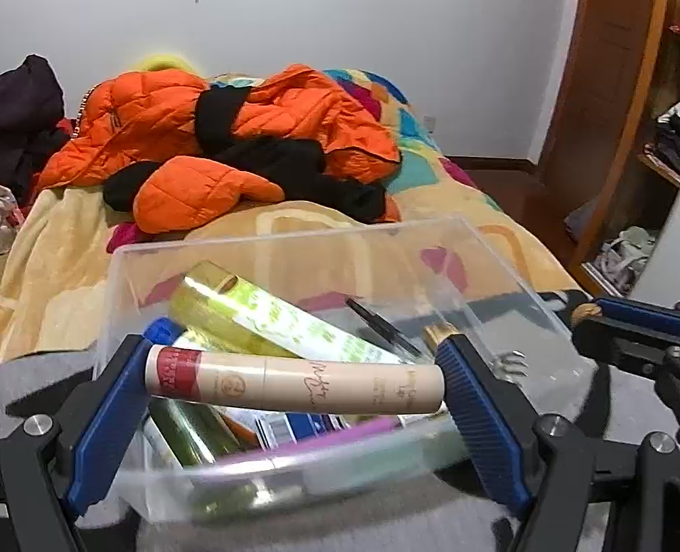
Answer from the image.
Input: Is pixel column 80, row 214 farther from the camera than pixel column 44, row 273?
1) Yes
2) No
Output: 1) Yes
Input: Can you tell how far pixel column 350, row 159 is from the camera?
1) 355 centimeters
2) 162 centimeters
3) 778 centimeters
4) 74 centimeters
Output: 4) 74 centimeters
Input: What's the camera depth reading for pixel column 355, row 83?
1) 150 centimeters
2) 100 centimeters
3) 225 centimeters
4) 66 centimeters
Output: 2) 100 centimeters
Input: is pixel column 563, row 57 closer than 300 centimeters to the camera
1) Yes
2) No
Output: 1) Yes
